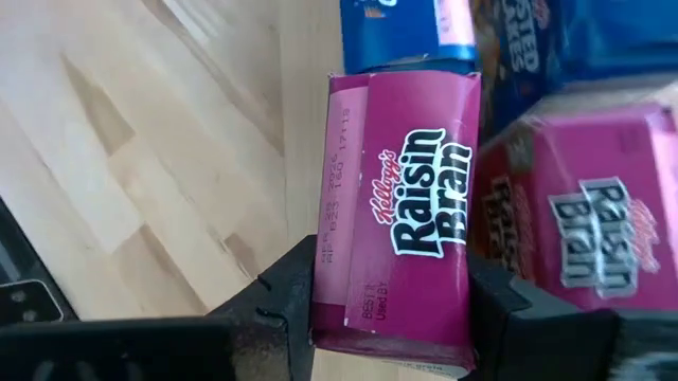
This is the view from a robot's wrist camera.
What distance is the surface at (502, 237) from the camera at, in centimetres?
Its depth is about 12.7 centimetres.
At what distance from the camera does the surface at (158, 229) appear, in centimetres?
The depth is 28.9 centimetres.
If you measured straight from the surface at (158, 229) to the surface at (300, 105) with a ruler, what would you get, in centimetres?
Estimated: 16.5 centimetres.
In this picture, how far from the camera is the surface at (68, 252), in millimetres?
I'd say 296 millimetres.
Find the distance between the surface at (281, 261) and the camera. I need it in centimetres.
The surface at (281, 261) sits about 8.4 centimetres away.
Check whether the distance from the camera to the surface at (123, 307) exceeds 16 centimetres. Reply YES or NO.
YES.
